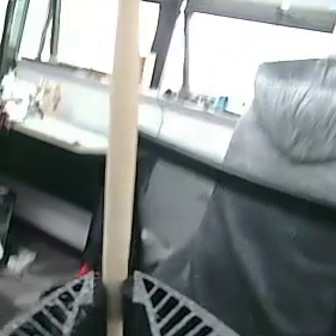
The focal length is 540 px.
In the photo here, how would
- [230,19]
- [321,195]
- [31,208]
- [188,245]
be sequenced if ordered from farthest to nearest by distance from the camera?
[230,19] > [31,208] > [188,245] > [321,195]

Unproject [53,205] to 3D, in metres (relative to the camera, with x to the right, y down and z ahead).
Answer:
(-0.499, 0.161, 2.339)

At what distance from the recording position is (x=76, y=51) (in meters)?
3.116

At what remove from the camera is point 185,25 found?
2756 millimetres

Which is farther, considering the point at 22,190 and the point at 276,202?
the point at 22,190

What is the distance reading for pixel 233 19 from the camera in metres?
2.665

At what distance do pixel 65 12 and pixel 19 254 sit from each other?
4.844ft

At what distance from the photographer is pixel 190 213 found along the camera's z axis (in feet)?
2.741

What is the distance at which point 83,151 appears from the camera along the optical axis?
7.088 ft

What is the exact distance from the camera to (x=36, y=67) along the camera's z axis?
3.016 meters

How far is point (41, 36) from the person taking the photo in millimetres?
3195

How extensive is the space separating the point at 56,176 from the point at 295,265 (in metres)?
1.706

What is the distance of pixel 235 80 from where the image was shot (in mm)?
2682

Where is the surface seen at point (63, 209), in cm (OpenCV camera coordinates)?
(-44.9, 18.1, 232.2)

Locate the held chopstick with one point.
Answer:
(127, 93)

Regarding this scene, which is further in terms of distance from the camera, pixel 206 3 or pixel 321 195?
pixel 206 3

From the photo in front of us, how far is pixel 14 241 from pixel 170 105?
102.6cm

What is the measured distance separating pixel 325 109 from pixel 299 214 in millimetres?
148
